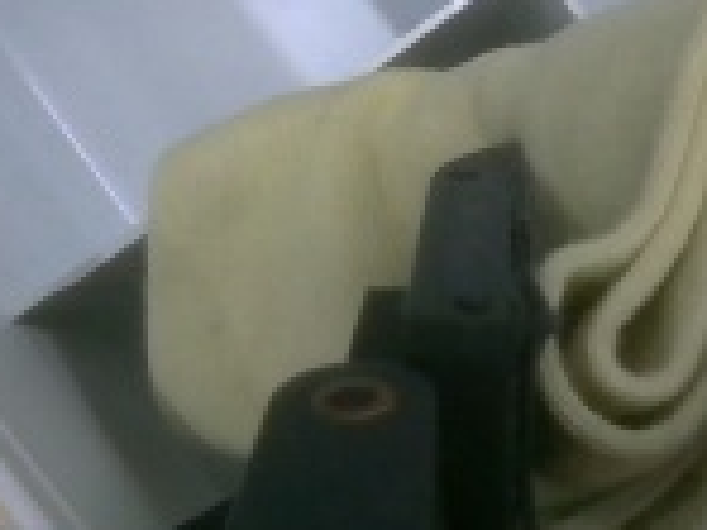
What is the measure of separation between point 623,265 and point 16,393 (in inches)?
2.64

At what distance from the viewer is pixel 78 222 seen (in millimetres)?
178

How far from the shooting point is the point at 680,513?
0.282 ft

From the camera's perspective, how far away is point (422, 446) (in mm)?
64

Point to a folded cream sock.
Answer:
[632,183]

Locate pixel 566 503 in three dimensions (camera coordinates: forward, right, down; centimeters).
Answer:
(8.4, 1.7, 1.9)

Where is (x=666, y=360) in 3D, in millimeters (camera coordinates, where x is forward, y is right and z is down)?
(80, 25, 8)

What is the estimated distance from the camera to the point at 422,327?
0.236 ft

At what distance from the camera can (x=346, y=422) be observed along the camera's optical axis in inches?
2.66

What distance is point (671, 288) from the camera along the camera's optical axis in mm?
80

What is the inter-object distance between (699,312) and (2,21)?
0.14 m

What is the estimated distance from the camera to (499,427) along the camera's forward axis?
2.82 inches

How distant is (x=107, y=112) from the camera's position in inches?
7.25

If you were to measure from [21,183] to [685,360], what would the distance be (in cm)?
11.7
